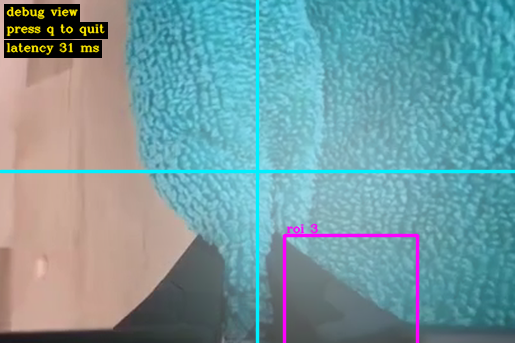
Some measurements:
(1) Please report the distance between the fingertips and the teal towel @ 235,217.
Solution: Around 19 millimeters.
